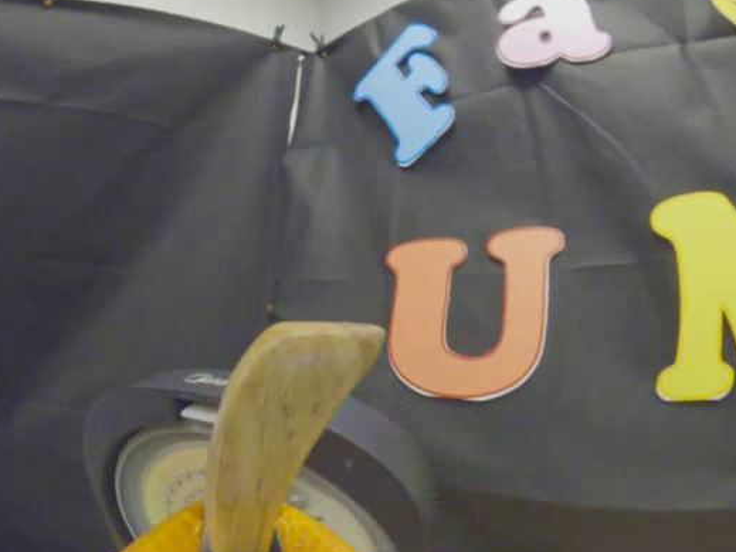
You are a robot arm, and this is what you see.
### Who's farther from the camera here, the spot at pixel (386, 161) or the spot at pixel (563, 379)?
the spot at pixel (386, 161)

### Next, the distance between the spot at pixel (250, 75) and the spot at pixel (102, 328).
91.7 centimetres

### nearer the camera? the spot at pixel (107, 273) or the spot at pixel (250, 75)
the spot at pixel (107, 273)

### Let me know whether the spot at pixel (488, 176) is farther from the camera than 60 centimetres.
yep

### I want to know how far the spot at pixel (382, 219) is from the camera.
100.5 centimetres

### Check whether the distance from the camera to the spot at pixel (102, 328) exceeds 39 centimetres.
yep

